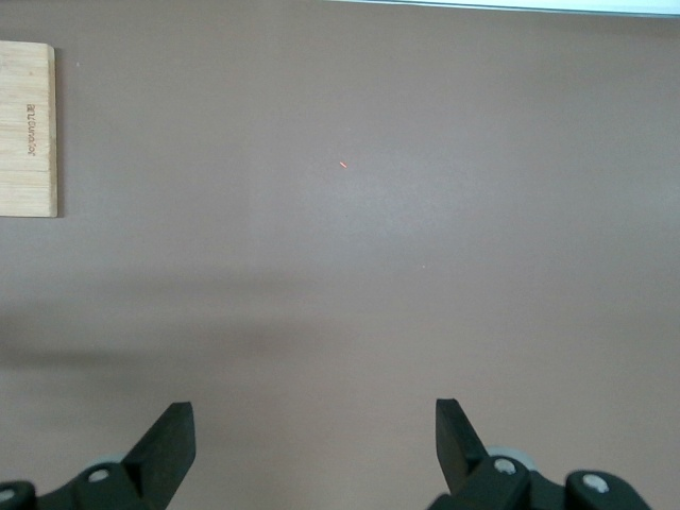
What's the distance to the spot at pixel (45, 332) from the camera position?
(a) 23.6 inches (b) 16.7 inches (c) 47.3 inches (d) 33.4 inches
(a)
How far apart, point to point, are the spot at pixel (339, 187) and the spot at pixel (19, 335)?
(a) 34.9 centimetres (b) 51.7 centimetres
(b)
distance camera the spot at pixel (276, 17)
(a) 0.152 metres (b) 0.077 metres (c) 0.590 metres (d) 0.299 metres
(c)
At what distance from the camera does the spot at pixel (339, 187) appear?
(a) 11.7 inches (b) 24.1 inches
(b)
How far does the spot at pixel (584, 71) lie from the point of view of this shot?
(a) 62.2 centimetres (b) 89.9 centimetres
(a)
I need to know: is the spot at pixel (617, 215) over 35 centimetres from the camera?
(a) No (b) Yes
(b)
